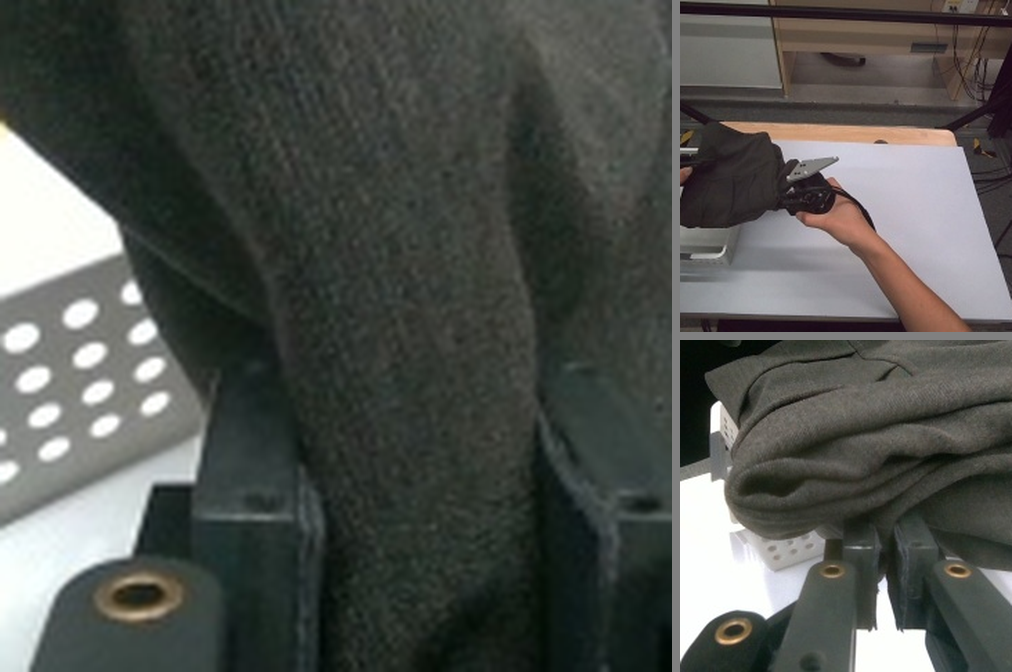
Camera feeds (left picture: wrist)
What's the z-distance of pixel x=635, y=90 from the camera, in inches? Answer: Its depth is about 6.6 in.
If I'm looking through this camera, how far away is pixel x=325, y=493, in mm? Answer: 86 mm, roughly.
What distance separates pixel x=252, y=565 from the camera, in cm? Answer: I'd estimate 7.8 cm.
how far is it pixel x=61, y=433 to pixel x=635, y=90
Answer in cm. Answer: The distance is about 17.3 cm.
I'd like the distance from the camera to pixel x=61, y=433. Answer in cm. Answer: Somewhere near 27.7 cm.
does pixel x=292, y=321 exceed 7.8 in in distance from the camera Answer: nope
